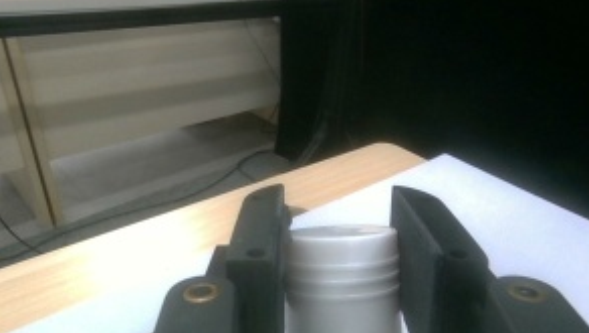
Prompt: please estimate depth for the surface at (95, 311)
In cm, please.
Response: roughly 31.0 centimetres

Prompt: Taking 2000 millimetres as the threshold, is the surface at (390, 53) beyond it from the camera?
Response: no

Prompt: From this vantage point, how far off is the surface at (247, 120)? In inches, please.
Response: roughly 90.7 inches

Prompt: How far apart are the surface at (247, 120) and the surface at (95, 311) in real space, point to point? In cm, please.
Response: roughly 202.5 centimetres

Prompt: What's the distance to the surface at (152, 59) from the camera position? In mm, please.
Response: roughly 1478 millimetres

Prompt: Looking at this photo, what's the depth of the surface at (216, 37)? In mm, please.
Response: roughly 1617 millimetres

